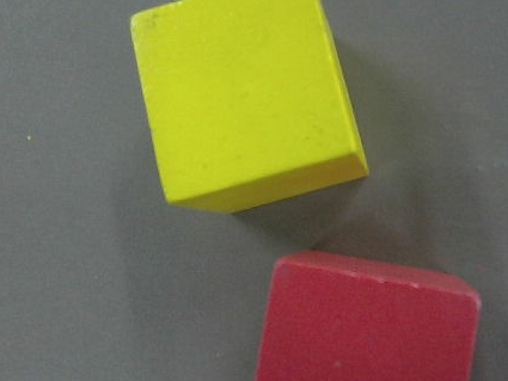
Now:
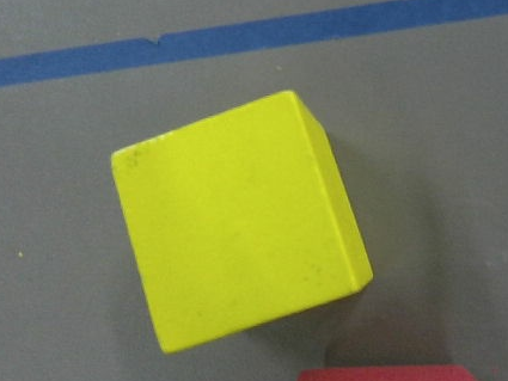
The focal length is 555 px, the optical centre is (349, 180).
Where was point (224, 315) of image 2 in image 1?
[228, 169]
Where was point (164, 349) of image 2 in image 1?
[169, 198]
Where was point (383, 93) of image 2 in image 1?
[390, 3]
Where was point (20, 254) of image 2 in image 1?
[30, 138]
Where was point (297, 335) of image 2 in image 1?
[292, 227]
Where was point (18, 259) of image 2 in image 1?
[27, 143]
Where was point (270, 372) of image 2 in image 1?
[264, 260]
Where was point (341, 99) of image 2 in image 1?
[349, 6]
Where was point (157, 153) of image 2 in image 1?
[174, 15]
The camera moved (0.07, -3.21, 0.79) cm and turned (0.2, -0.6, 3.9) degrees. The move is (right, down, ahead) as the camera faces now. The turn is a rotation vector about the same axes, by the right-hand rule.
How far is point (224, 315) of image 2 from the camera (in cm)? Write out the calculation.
Match in image 1: (228, 169)
Lens distortion: small
With the camera's turn undone = (228, 169) rotated by (-0.2, 0.6, -3.9) degrees = (234, 179)
Disparity in y = 179 - 315 = -136 px
Pixels from centre = 179 - 180 = -1 px
Depth = (focal length · move down - pixels from centre · move ahead) / disparity = (555 · (-3.21) - (-1) · 0.79) / (-136) = (-1781.55 - (-0.79)) / (-136) = -1780.76 / (-136) = 13.1 cm
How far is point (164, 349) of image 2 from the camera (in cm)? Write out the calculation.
Match in image 1: (169, 198)
Lens distortion: small
With the camera's turn undone = (169, 198) rotated by (-0.2, 0.6, -3.9) degrees = (177, 212)
Disparity in y = 212 - 349 = -137 px
Pixels from centre = 212 - 180 = 32 px
Depth = (focal length · move down - pixels from centre · move ahead) / disparity = (555 · (-3.21) - 32 · 0.79) / (-137) = (-1781.55 - 25.28) / (-137) = -1806.83 / (-137) = 13.2 cm
